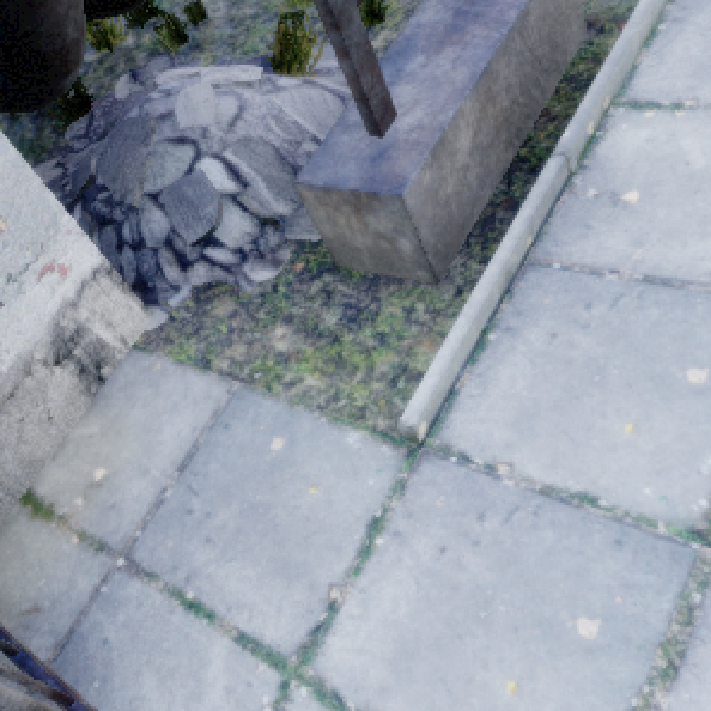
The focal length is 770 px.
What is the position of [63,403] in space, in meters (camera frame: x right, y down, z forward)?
(-1.54, 0.25, 3.80)

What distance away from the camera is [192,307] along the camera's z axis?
413cm

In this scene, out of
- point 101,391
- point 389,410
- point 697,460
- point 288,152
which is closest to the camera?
point 697,460

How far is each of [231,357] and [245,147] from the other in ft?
4.37

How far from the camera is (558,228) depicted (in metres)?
3.64

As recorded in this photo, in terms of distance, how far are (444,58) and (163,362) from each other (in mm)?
2015

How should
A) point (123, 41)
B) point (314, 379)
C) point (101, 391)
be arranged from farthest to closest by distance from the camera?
1. point (123, 41)
2. point (101, 391)
3. point (314, 379)

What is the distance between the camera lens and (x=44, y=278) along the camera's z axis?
353 cm

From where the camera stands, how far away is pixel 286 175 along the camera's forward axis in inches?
172

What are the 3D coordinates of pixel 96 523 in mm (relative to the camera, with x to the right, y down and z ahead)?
(-1234, 792, 3469)

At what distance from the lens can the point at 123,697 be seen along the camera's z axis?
9.61 ft

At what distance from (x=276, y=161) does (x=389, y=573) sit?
2476mm

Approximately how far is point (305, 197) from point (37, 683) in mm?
2301

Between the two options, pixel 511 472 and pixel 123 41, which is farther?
pixel 123 41

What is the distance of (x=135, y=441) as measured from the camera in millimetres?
3693

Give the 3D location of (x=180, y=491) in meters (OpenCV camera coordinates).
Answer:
(-0.82, 0.62, 3.43)

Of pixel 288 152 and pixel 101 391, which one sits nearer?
pixel 101 391

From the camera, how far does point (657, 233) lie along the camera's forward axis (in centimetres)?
346

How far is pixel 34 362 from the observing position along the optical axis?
359 cm

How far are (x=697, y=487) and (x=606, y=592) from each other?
47cm

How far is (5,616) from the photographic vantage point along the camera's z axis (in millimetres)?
3314

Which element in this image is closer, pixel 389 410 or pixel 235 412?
pixel 389 410

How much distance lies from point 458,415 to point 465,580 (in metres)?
0.68
